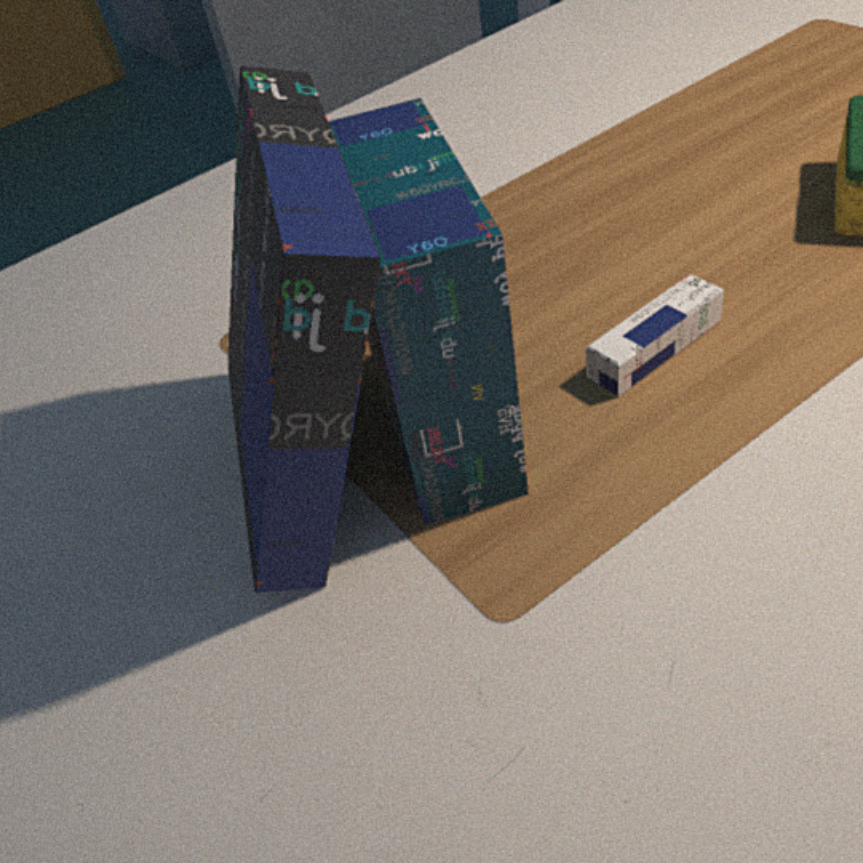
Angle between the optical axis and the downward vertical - 46 degrees
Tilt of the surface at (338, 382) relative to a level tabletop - 90 degrees
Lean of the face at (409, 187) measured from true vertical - 90 degrees
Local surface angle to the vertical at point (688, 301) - 89 degrees
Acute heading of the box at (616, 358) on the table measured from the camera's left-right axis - 39 degrees
